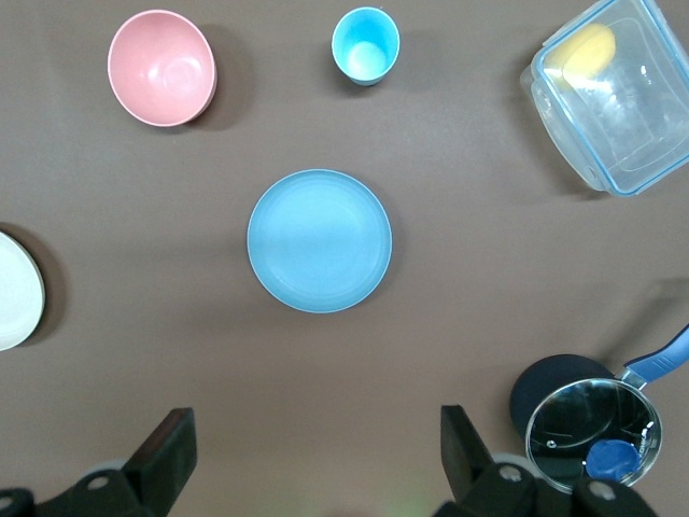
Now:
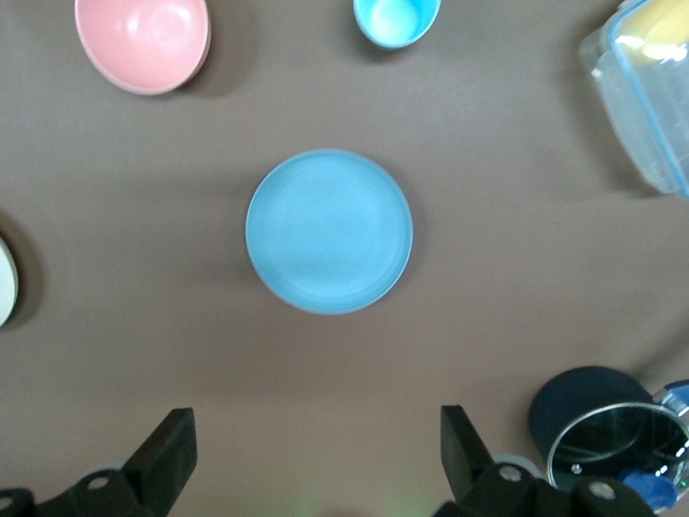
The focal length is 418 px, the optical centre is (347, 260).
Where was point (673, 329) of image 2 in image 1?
[629, 315]
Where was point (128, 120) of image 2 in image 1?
[146, 151]
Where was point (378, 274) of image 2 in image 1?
[364, 276]
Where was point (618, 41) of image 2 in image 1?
[544, 71]
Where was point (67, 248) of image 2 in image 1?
[89, 264]
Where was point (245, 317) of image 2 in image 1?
[248, 321]
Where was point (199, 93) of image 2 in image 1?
[207, 127]
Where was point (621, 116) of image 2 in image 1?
[556, 130]
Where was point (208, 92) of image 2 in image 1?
[214, 126]
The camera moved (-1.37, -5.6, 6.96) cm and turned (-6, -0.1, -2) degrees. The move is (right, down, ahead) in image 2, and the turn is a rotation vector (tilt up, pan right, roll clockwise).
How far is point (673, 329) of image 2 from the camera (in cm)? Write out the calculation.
In image 1: (629, 315)
Lens distortion: small
With the camera's turn undone = (629, 315) rotated by (6, 0.1, 2) degrees = (626, 281)
Disparity in y = 281 - 329 = -48 px
Pixels from centre = 281 - 260 = 21 px
Depth = (focal length × move down - pixels from centre × move ahead) / disparity = (418 × (-5.6) - 21 × 6.96) / (-48) = (-2340.8 - 146.16) / (-48) = -2486.96 / (-48) = 51.8 cm
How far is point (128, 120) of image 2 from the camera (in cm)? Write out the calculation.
In image 1: (146, 151)
Lens distortion: small
With the camera's turn undone = (146, 151) rotated by (6, 0.1, 2) degrees = (145, 96)
Disparity in y = 96 - 120 = -24 px
Pixels from centre = 96 - 260 = -164 px
Depth = (focal length × move down - pixels from centre × move ahead) / disparity = (418 × (-5.6) - (-164) × 6.96) / (-24) = (-2340.8 - (-1141.44)) / (-24) = -1199.36 / (-24) = 50.0 cm
